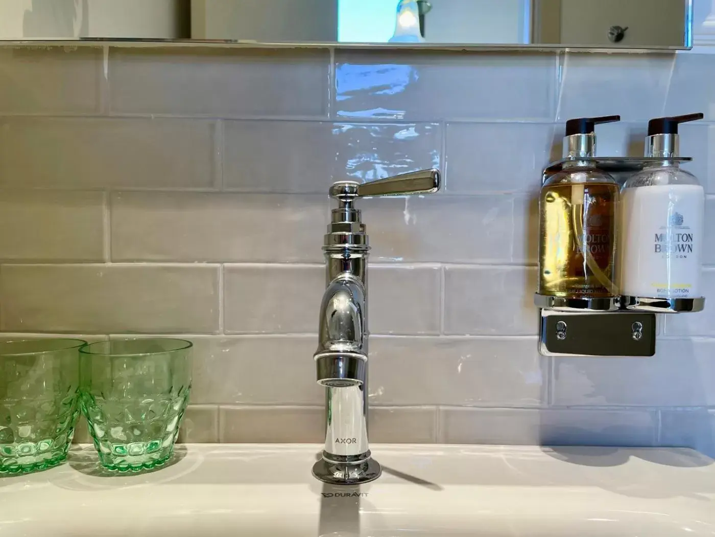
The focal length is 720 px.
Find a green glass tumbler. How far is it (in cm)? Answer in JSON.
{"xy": [135, 398], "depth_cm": 60.8}
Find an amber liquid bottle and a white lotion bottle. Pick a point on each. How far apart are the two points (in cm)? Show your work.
Amber liquid bottle: pixel (578, 222), depth: about 61.9 cm
White lotion bottle: pixel (662, 221), depth: about 60.2 cm
Difference in the image plane: about 6.5 cm
Depth difference = 61.9 - 60.2 = 1.7 cm
Distance = sqrt(difference in the image plane^2 + depth difference^2) = sqrt(6.5^2 + 1.7^2) = 6.7 cm
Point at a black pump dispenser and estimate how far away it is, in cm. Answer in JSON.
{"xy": [666, 135], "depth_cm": 62.1}
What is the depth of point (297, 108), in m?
0.659
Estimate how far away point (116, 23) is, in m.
0.654
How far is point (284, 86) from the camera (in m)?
0.659
